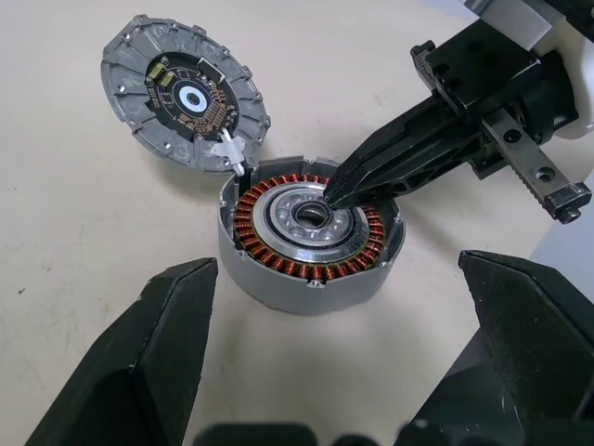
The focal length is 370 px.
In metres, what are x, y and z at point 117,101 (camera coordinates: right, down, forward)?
(-0.079, -0.054, 0.157)

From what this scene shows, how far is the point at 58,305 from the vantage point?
146mm

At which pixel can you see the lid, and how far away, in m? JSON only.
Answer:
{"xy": [184, 102], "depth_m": 0.186}

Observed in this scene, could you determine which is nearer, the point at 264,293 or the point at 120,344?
the point at 120,344

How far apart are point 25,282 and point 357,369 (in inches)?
5.62

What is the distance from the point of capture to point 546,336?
0.07 meters

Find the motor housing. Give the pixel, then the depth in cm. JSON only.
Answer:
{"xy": [310, 242], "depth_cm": 16.8}

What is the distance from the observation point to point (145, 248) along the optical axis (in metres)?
0.17

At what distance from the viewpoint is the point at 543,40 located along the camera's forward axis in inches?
5.02

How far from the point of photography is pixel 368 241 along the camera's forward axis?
174 millimetres

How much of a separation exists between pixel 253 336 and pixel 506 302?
10.0cm

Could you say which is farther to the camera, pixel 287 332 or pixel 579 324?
pixel 287 332

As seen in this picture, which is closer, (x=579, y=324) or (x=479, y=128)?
(x=579, y=324)

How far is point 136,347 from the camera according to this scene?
2.40 inches

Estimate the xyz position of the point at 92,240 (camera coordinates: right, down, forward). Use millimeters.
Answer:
(-97, 6, 170)

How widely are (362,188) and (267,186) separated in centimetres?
5.1

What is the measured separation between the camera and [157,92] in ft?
0.58

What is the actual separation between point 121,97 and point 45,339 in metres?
0.10

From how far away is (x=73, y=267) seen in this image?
0.521 feet
